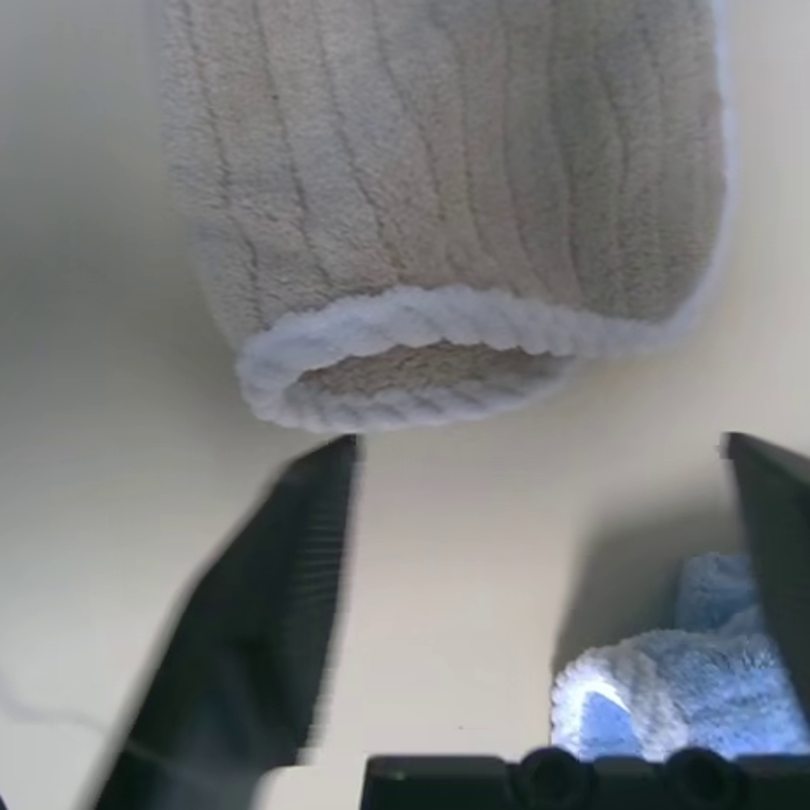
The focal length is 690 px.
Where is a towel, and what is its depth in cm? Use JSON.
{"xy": [447, 199], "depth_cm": 16.8}
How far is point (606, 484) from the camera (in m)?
0.189
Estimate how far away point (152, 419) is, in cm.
16.5
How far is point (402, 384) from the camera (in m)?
0.172
